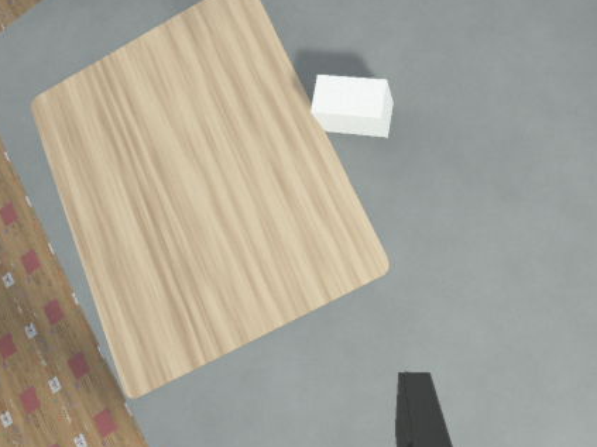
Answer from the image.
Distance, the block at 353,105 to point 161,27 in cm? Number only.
21.1
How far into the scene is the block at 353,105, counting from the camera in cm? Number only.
32.8
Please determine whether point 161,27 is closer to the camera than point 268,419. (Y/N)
N
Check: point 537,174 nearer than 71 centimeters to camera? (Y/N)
Y
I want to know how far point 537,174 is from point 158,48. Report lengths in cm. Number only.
33.1
